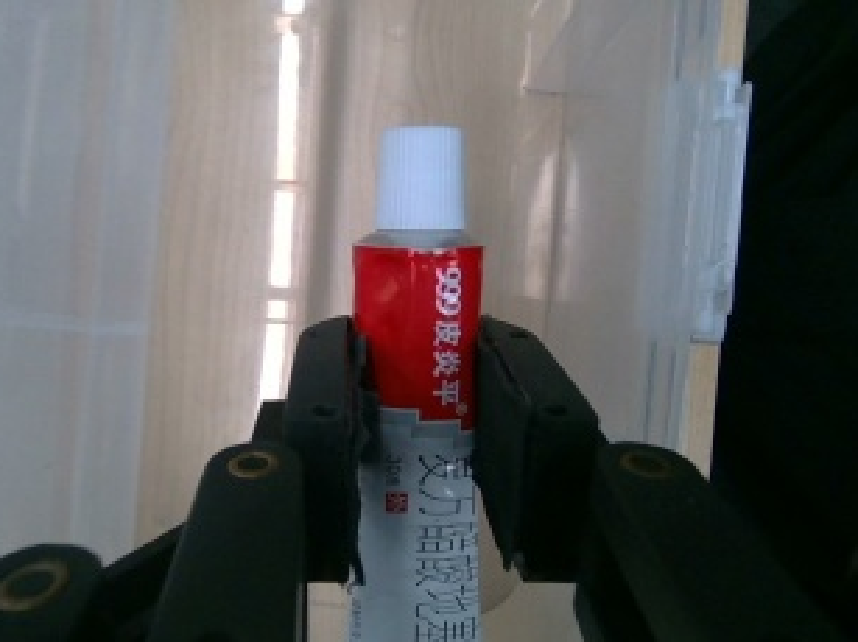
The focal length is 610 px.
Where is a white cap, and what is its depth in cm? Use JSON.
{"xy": [420, 163], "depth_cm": 9.6}
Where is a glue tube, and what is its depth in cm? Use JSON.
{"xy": [417, 260], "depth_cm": 9.4}
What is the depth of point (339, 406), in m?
0.08
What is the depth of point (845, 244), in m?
0.23
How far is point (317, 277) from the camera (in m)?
0.24
